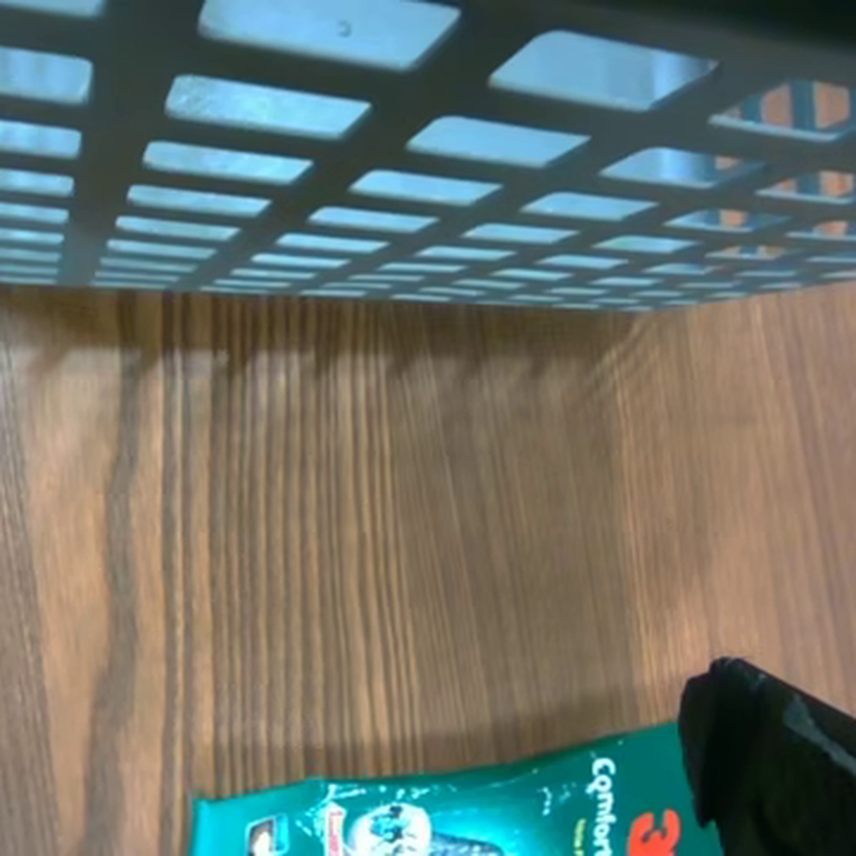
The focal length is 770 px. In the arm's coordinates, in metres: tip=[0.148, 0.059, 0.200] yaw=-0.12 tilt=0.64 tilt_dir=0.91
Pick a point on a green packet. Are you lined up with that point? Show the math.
Green packet: at (593, 800)
Going straight down, the gripper lands at: (119, 559)
Error right in the image ≈ 0.207 m
Error up in the image ≈ -0.110 m
Image right, in the arm's axes = (cos(yaw), sin(yaw)) = (cos(-0.12), sin(-0.12)) = (0.993, -0.120)
Image up, in the arm's axes = (-sin(yaw), cos(yaw)) = (0.120, 0.993)
Move = error right · image right + error up · image up = 0.207 · (0.993, -0.120) + (-0.110) · (0.120, 0.993) = (0.192, -0.134) m
New position = tip + move = (0.148, 0.059) + (0.192, -0.134) = (0.340, -0.075) m
Length of the move = √(0.192² + (-0.134)²) = 0.234 m
Lined up (within 0.02 m)? 0.234 ≥ 0.02, so no
